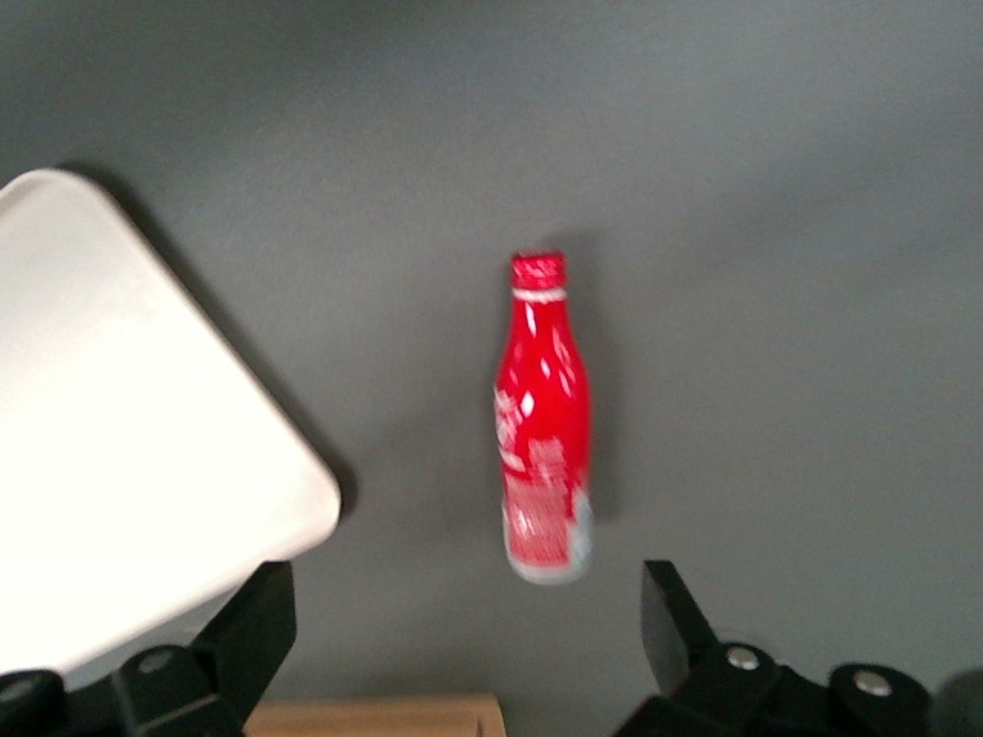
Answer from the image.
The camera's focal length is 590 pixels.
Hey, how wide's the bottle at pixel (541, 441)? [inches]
Looks like 2.0 inches.

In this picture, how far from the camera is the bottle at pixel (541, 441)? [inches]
It's 11.8 inches away.

